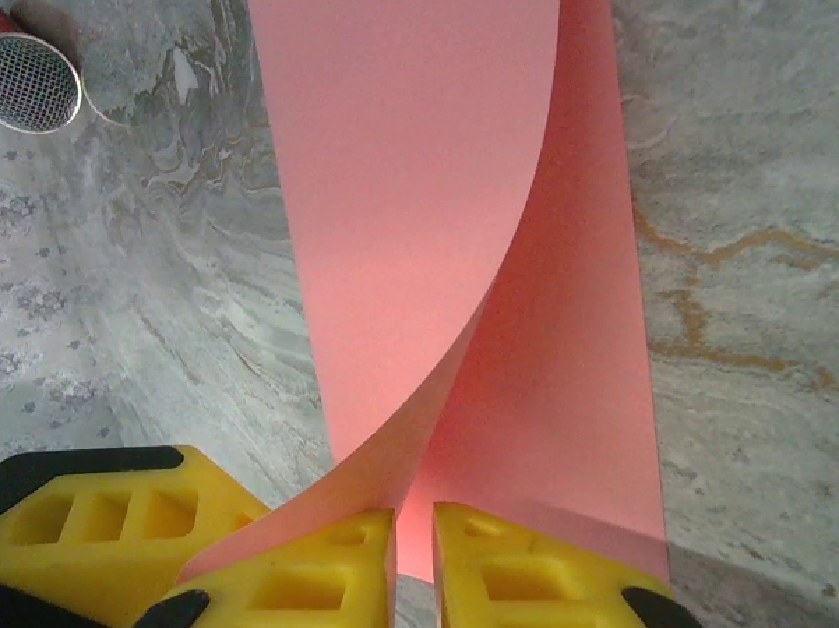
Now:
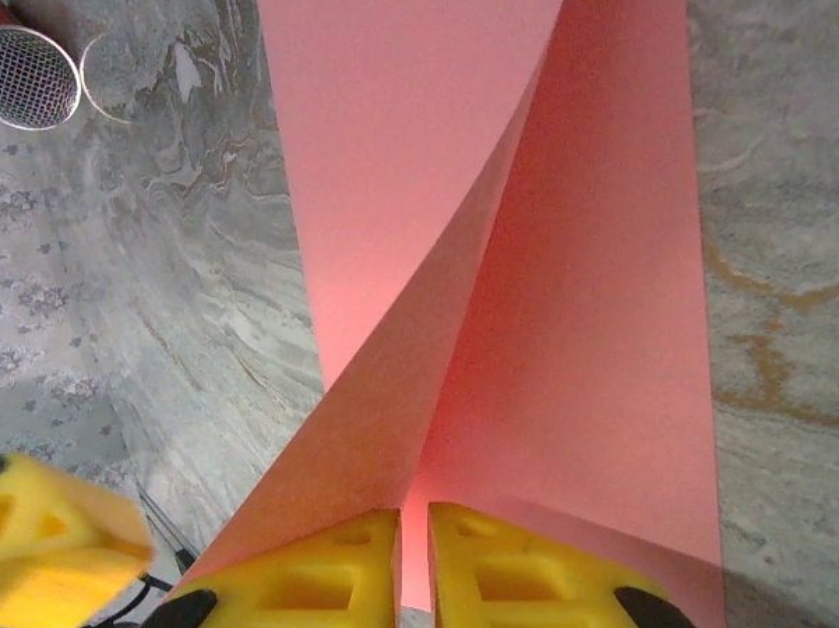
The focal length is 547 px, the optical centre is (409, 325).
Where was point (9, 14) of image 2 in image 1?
[11, 23]
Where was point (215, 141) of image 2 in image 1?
[211, 140]
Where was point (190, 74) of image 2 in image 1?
[187, 77]
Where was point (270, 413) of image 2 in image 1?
[264, 400]
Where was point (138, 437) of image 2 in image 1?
[137, 437]
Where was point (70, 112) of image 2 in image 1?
[71, 116]
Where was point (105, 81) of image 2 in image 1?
[105, 86]
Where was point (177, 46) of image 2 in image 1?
[175, 51]
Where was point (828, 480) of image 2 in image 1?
[741, 414]
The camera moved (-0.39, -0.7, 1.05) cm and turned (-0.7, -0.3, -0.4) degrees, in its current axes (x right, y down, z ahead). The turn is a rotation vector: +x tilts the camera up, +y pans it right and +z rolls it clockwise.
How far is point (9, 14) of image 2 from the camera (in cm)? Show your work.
Same point in image 1: (11, 23)
Lens distortion: small
Without the rotation = (11, 23) rotated by (0.7, 0.3, 0.4) degrees = (15, 13)
Parallax in x = 15 − 9 = 6 px, too small to triangulate
Depth ≈ 35.6 cm
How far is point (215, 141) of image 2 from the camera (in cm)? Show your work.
Same point in image 1: (211, 140)
Lens distortion: small
Without the rotation = (211, 140) rotated by (0.7, 0.3, 0.4) degrees = (215, 132)
Parallax in y = 132 − 141 = -9 px, too small to triangulate
Depth ≈ 18.2 cm
